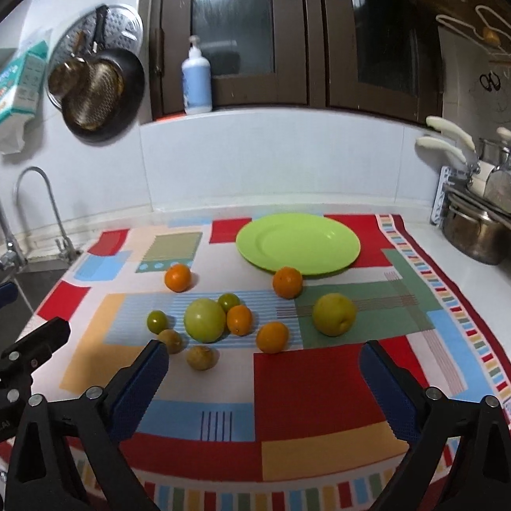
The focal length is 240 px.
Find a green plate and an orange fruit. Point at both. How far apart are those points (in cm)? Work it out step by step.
Green plate: pixel (311, 243), depth ≈ 43.2 cm
Orange fruit: pixel (272, 337), depth ≈ 24.0 cm
Difference across the image ≈ 14.0 cm
Depth difference = 43.2 - 24.0 = 19.2 cm
Straight-line distance = sqrt(difference across the image^2 + depth difference^2) = sqrt(14.0^2 + 19.2^2) = 23.8 cm
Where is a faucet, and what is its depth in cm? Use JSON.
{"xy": [68, 254], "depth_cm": 44.2}
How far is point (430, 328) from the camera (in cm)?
26.0
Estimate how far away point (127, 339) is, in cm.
26.3
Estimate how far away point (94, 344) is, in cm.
25.0
